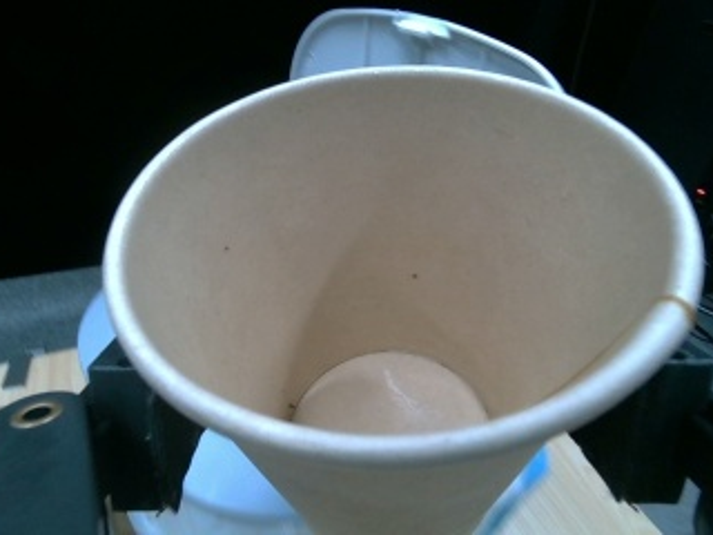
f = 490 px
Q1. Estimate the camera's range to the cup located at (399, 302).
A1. 13.7 centimeters

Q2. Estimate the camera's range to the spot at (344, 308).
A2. 13.7 centimeters

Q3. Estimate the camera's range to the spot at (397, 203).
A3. 11.3 centimeters

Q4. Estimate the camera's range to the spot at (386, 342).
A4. 14.8 centimeters

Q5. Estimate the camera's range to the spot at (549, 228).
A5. 9.1 centimeters

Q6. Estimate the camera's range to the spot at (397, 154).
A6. 10.3 centimeters

